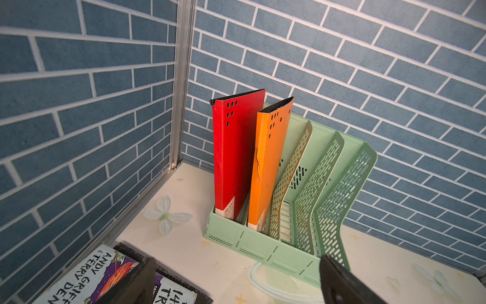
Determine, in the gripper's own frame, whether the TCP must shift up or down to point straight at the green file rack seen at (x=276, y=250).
Down.

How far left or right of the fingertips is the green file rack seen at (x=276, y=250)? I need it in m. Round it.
0.09 m to the right.

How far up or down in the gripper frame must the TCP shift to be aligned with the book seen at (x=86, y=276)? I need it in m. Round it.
0.19 m down.

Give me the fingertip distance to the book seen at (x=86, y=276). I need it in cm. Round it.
33 cm.

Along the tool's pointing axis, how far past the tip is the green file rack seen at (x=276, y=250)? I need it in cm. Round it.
19 cm.

